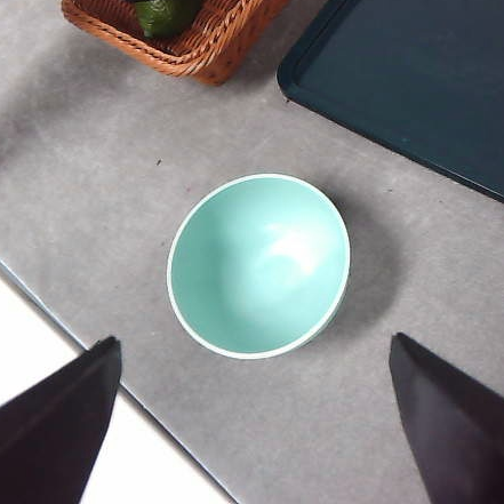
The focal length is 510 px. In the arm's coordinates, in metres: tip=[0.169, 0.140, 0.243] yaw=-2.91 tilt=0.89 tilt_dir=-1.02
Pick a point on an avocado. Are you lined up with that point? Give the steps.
Avocado: at (161, 15)
Going straight down, the gripper lands at: (385, 433)
Gap right in the picture ~ -0.147 m
Gap up in the picture ~ 0.335 m
Picture right, in the arm's axes = (cos(yaw), sin(yaw)) = (cos(-2.91), sin(-2.91)) = (-0.973, -0.230)
Picture up, in the arm's axes = (-sin(yaw), cos(yaw)) = (0.230, -0.973)
Move = gap right * picture right + gap up * picture up = -0.147 * (-0.973, -0.230) + 0.335 * (0.230, -0.973) = (0.220, -0.292) m
New position = tip + move = (0.169, 0.140) + (0.220, -0.292) = (0.389, -0.152) m
Distance to move = sqrt(0.220**2 + (-0.292)**2) = 0.366 m
Lined up (within 0.02 m)? 0.366 >= 0.02, so no
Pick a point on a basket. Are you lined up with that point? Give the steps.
Basket: at (212, 47)
Going straight down, the gripper lands at: (385, 433)
Gap right in the picture ~ -0.090 m
Gap up in the picture ~ 0.265 m
Picture right, in the arm's axes = (cos(yaw), sin(yaw)) = (cos(-2.91), sin(-2.91)) = (-0.973, -0.230)
Picture up, in the arm's axes = (-sin(yaw), cos(yaw)) = (0.230, -0.973)
Move = gap right * picture right + gap up * picture up = -0.090 * (-0.973, -0.230) + 0.265 * (0.230, -0.973) = (0.149, -0.237) m
New position = tip + move = (0.169, 0.140) + (0.149, -0.237) = (0.318, -0.097) m
Distance to move = sqrt(0.149**2 + (-0.237)**2) = 0.280 m
Lined up (within 0.02 m)? 0.280 >= 0.02, so no
